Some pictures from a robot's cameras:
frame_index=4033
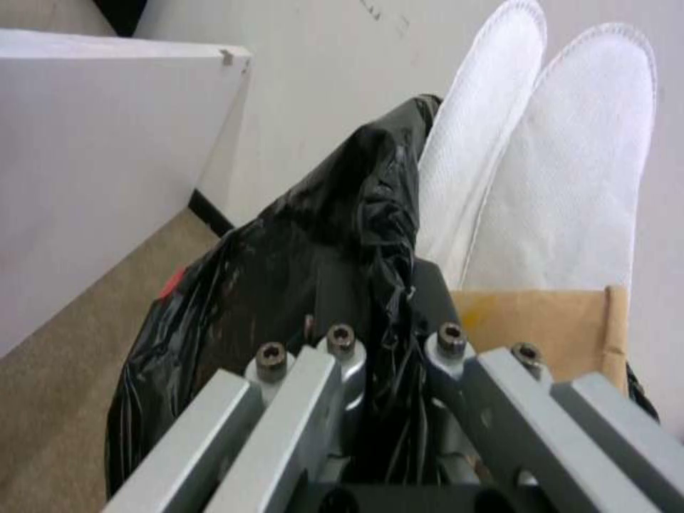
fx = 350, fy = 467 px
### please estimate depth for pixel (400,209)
Roughly 11.1 cm from the viewpoint.

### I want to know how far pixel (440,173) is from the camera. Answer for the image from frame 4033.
13.5 cm from the camera.

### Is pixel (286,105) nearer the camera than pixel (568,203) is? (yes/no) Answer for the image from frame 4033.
No.

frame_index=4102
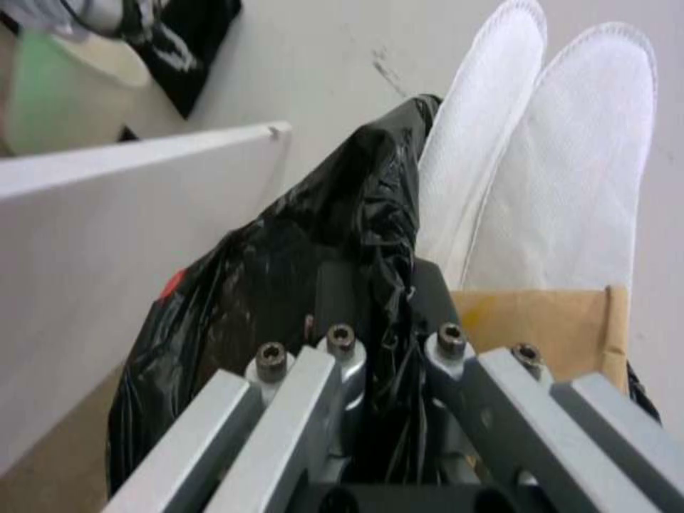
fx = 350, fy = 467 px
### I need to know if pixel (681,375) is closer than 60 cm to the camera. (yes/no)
No.

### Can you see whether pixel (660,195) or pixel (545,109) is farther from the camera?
It's pixel (660,195).

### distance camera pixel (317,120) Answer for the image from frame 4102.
Its depth is about 99.2 cm.

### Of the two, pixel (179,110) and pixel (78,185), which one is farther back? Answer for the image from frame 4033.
It's pixel (179,110).

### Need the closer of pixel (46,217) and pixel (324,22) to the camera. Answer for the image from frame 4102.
Pixel (46,217), by the look of it.

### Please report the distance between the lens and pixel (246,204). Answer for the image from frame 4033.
99.4 cm from the camera.

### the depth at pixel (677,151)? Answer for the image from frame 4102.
Close to 83.9 cm.

